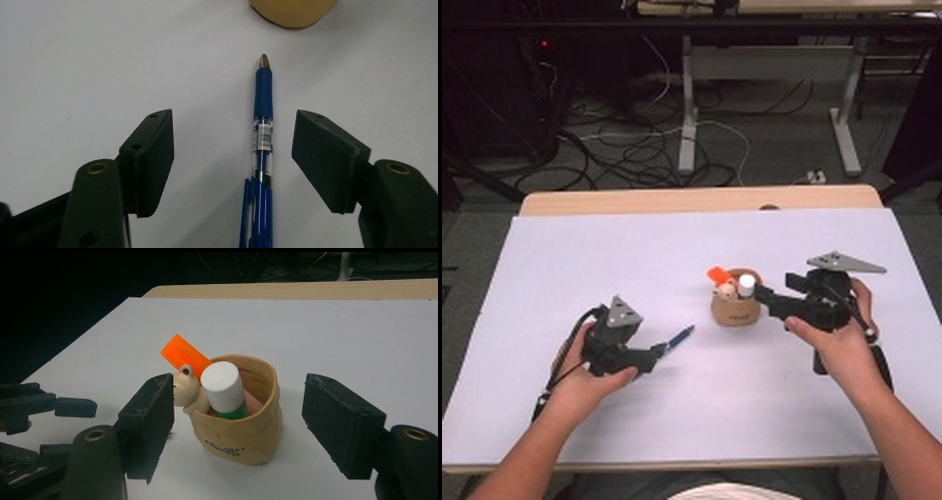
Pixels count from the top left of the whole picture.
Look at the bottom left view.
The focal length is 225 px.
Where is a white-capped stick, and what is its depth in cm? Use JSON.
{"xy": [222, 384], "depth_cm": 14.0}
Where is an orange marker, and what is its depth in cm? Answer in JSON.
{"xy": [184, 356], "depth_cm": 17.2}
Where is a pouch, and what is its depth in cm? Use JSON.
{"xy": [243, 423], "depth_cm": 15.3}
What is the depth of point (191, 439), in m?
0.24
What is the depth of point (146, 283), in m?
1.34
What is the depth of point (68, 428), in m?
0.31
